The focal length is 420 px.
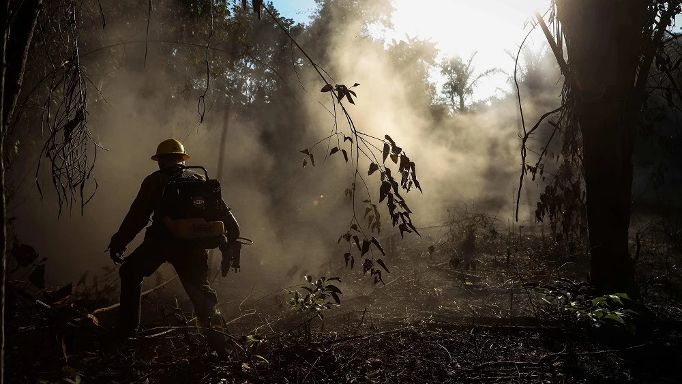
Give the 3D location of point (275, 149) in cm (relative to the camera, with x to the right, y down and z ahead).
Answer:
(-218, -140, 1380)

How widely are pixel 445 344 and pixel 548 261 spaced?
3.65 metres

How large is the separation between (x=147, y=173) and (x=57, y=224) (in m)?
1.97

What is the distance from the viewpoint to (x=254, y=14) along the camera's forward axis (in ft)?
53.2

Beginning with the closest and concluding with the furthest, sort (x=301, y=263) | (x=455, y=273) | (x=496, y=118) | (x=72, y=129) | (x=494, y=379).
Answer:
(x=72, y=129) < (x=494, y=379) < (x=455, y=273) < (x=301, y=263) < (x=496, y=118)

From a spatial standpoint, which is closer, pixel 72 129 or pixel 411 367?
pixel 72 129

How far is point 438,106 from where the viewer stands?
20.5m

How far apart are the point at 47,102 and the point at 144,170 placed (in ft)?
25.4

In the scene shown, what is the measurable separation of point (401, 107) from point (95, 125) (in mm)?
10259

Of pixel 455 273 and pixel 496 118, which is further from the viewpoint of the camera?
pixel 496 118

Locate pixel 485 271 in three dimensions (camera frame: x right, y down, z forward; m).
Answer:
(2.08, 1.15, 6.02)

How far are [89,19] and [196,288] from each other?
584 centimetres

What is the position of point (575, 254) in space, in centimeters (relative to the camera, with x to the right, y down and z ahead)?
(358, 96, 634)

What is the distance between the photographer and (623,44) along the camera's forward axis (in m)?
3.49

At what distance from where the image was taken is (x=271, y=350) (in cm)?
328

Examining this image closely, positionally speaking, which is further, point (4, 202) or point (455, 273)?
point (455, 273)

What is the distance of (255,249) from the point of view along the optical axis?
7406mm

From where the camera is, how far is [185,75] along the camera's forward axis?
297 inches

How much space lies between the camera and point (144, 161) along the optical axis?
29.4ft

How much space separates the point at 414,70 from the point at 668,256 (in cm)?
1443

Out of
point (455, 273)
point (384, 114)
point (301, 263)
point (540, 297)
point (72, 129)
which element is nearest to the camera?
point (72, 129)

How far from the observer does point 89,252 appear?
825cm

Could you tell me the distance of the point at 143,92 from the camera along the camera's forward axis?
8234 mm
